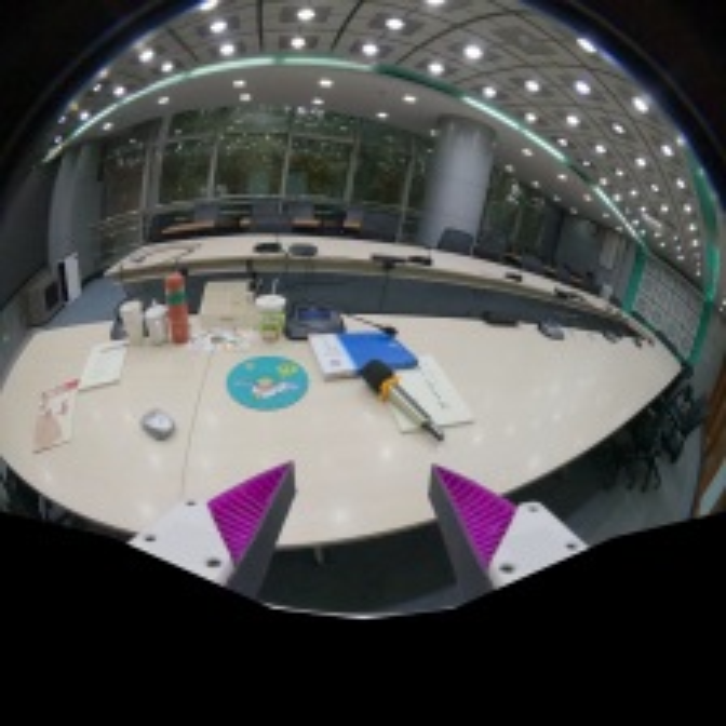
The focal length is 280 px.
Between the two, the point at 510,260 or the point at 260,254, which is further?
the point at 510,260

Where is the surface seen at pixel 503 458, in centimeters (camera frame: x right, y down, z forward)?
(33.5, 23.0, 59.0)

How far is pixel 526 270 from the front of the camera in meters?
3.63

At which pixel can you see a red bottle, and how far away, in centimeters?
[176,312], 72.2 centimeters

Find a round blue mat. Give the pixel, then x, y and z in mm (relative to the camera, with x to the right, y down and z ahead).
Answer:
[270, 384], at (-237, 56, 699)

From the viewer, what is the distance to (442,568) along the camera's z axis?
3.192ft

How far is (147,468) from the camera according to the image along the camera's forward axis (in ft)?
1.34

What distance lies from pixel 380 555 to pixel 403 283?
2.54m

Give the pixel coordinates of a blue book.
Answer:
[361,354]

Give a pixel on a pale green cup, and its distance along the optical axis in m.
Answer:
[273,319], 0.809 m

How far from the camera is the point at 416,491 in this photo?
498mm

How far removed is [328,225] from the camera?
3136 millimetres

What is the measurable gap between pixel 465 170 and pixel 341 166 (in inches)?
100.44

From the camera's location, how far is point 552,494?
4.303ft

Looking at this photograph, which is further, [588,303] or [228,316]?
[588,303]

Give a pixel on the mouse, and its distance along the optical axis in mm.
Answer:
(160, 422), 484 mm

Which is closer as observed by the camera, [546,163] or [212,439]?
[212,439]

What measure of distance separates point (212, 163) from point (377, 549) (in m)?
5.87

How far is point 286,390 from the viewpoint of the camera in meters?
0.69

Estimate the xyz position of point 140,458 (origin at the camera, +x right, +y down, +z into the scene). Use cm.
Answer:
(-46.1, 20.0, 42.0)

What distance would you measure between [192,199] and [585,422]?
6.02m

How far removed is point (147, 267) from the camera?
150.4cm
